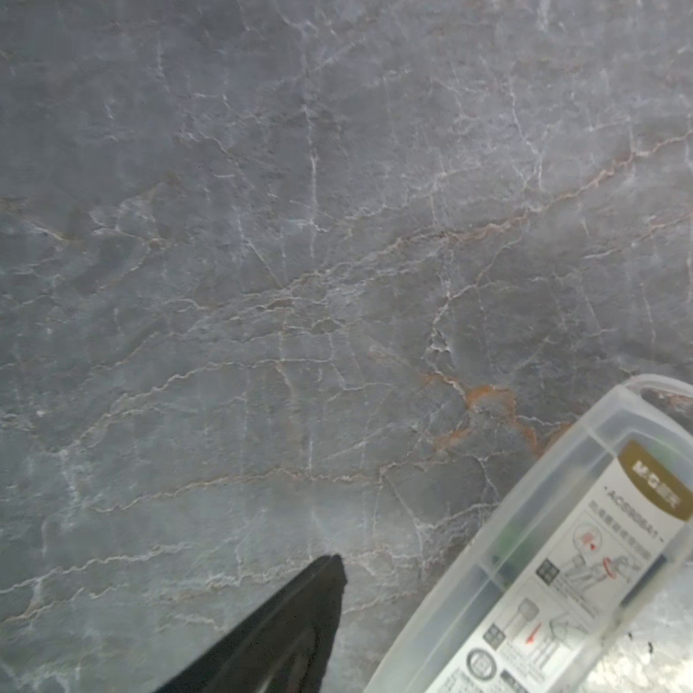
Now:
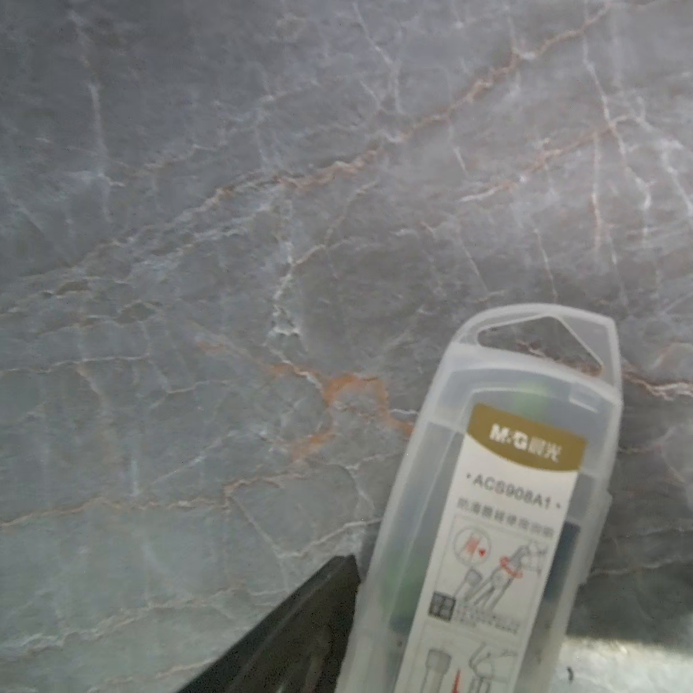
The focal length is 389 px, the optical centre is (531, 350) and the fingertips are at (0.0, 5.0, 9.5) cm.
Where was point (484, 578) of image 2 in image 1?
[586, 566]
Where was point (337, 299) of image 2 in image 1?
[481, 327]
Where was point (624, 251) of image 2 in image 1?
out of view
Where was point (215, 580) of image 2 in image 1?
[364, 542]
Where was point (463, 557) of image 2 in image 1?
[577, 543]
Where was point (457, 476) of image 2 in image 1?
[596, 485]
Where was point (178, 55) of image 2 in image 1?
[377, 139]
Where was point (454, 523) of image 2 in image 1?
[581, 517]
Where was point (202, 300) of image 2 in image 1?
[377, 320]
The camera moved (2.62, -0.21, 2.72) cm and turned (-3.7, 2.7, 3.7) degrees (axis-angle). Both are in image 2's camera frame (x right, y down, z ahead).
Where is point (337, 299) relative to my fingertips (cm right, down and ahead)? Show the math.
Match in image 1: (481, 327)
Lens distortion: small
With the camera's turn undone = (481, 327) rotated by (3.7, -2.7, -3.7) degrees = (460, 305)
Shift in x = 460 - 337 = 123 px
Pixels from centre = 460 - 531 = -71 px
Depth = (focal length * move right - pixels from centre * move ahead) / shift = (389 * 2.62 - (-71) * 2.72) / 123 = (1019.18 - (-193.12)) / 123 = 1212.3 / 123 = 9.9 cm
Right of the camera = (x - centre x) * depth / focal length = (337 - 531) * 9.9 / 389 = -4.9 cm
Down from the camera = (y - centre y) * depth / focal length = (299 - 350) * 9.9 / 389 = -1.3 cm
From the fingertips = (right, down, depth) - fingertips = (-4.9, -1.3, 9.9) - (0.0, 5.0, 9.5) = (-4.9, -6.3, 0.4) cm
Between the fingers? no
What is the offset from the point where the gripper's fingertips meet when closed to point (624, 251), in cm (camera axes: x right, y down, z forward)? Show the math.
Match in image 1: out of view, so can't triangulate
Depth ≈ 9.4 cm
Right of the camera ≈ 2.2 cm
Down from the camera ≈ -2.2 cm
From the fingertips = (right, down, depth) - fingertips = (2.2, -2.2, 9.4) - (0.0, 5.0, 9.5) = (2.2, -7.2, -0.1) cm
Between the fingers? no
